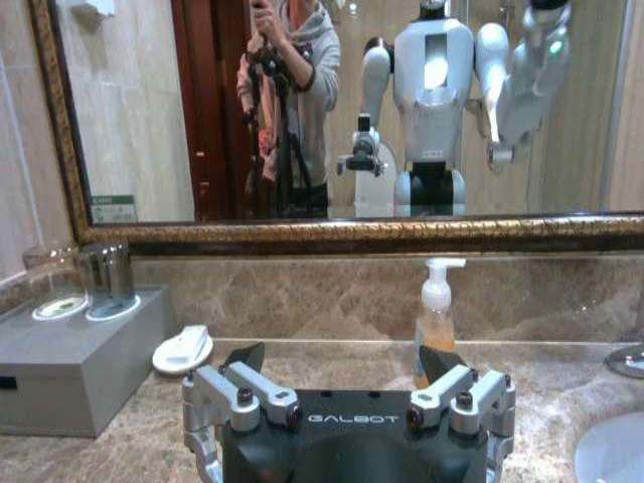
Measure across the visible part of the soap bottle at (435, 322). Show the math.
Physical size ≈ 4.6 cm
Endpoints: (416, 320), (453, 325)
Size in pixels = √((453 − 416)² + (325 − 320)²) = 37 px
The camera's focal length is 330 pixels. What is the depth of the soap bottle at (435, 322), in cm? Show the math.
Depth = focal length × physical size / size in pixels = 330 × 4.6 / 37 = 41.0 cm
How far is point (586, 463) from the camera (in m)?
0.345
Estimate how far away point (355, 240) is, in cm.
49.9
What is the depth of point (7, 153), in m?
0.521
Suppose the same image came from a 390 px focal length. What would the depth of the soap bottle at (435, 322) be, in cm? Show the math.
Depth = focal length × physical size / size in pixels = 390 × 4.6 / 37 = 48.5 cm
